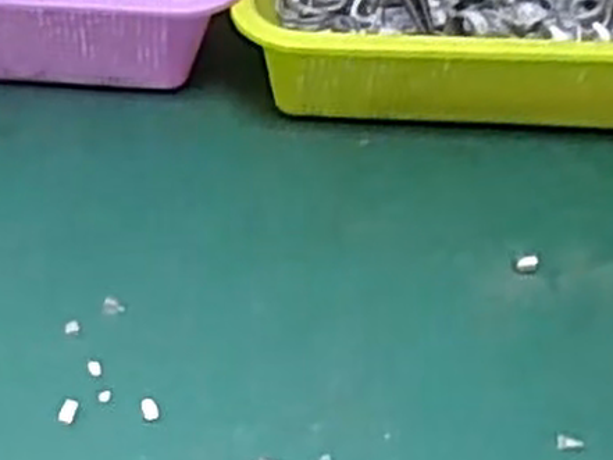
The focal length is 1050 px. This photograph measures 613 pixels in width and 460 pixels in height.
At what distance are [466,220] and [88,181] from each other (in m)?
0.189

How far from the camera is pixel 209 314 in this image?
0.482m

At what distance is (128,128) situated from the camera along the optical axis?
0.566 meters

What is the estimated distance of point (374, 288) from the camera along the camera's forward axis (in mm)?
506

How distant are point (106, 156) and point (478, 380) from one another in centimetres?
21.9

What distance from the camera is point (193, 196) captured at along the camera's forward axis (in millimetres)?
535

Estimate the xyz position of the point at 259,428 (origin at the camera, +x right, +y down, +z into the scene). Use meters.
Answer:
(-0.021, 0.083, 0.444)

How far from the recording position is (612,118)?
0.583 m

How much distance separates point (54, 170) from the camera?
1.789 ft

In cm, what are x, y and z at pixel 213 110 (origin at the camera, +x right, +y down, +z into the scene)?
(-5.2, -6.5, 57.7)

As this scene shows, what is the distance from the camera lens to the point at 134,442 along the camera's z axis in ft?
1.410

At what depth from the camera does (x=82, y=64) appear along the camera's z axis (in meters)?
0.573

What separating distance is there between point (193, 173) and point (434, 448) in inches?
7.34

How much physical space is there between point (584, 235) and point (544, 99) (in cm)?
8.0

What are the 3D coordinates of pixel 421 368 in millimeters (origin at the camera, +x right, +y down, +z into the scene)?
(47, 60, 478)

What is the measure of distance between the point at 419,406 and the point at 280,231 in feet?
0.360

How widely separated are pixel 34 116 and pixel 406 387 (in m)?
0.253

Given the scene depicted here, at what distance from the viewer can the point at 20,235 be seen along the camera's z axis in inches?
20.09
